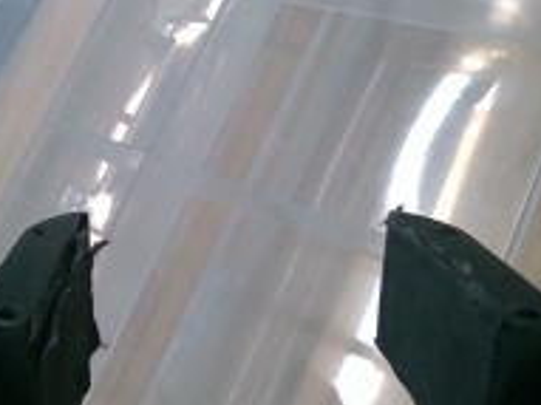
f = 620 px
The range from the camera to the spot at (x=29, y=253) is 86 mm.
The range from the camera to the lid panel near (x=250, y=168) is 351 mm.
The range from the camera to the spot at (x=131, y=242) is 354 mm.
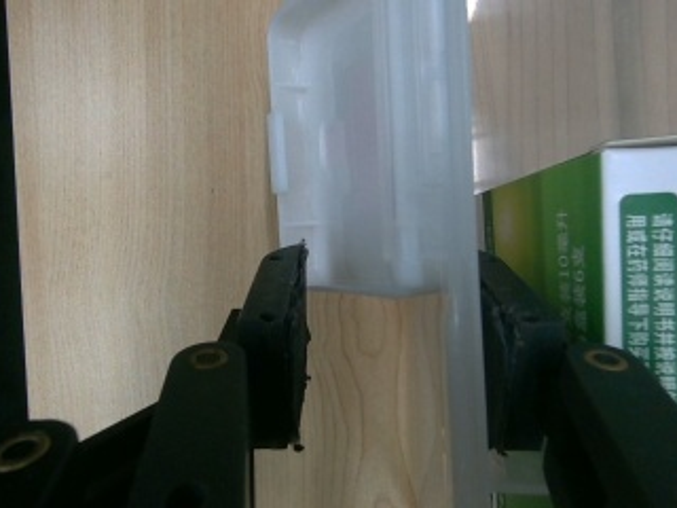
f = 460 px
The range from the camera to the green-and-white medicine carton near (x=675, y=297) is 69 mm.
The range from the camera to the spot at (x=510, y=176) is 162 mm.
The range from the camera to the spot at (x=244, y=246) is 168 mm.
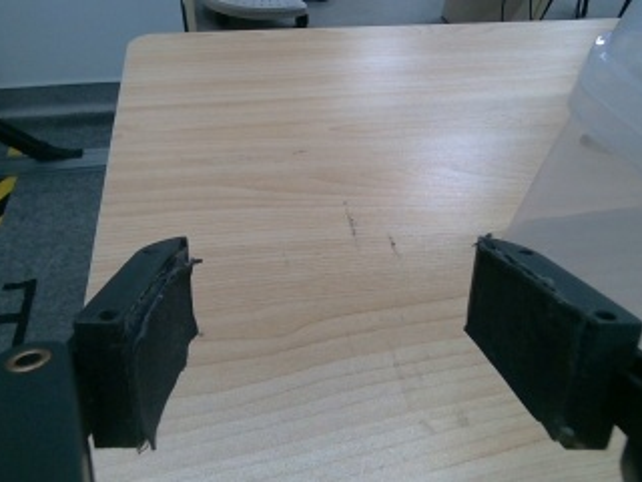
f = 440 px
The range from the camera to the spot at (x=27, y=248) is 954 mm.
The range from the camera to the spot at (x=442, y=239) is 265 mm.
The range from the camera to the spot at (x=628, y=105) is 177 mm.
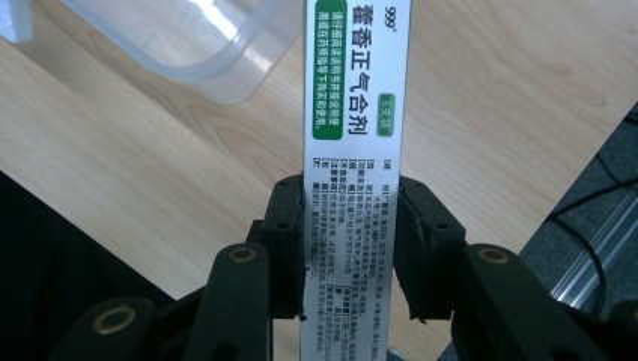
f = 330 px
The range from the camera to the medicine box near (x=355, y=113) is 90 mm.
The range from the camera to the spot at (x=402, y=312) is 274 mm.
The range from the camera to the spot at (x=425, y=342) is 275 mm.
